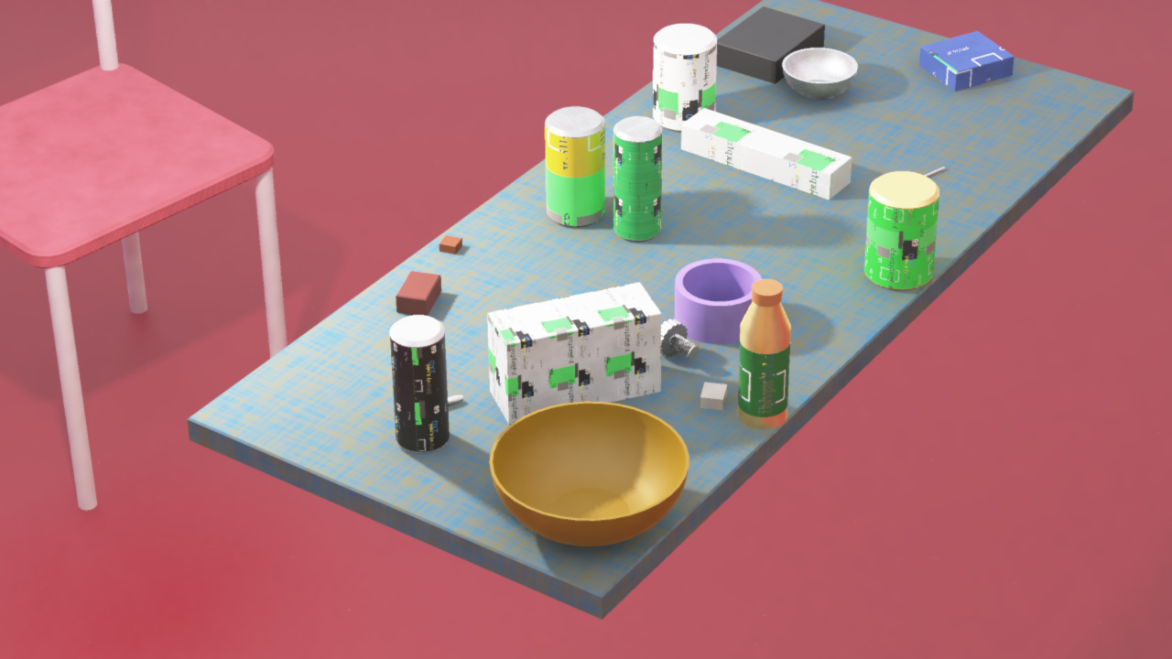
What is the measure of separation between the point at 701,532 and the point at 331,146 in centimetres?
132.3

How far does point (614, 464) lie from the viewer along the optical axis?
8.392 ft

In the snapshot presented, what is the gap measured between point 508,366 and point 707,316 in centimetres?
25.0

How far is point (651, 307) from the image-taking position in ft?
8.66

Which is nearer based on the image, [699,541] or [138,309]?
[699,541]

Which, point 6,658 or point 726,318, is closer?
point 726,318

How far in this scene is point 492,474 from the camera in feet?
8.07

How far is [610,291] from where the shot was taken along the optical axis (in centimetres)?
266.5

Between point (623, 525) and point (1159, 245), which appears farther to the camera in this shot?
point (1159, 245)

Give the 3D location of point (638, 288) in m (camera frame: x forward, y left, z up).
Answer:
(2.669, -0.053, 0.041)

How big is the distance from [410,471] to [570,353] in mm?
199

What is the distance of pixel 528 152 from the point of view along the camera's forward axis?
4.87 meters

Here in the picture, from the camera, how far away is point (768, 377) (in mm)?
2596

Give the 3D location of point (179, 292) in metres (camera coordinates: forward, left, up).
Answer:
(4.479, 0.689, 0.063)

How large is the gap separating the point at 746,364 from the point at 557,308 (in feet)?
0.65

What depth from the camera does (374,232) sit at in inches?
182.44

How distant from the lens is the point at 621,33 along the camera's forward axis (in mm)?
5257

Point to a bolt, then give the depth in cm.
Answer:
(677,340), 271.9 cm
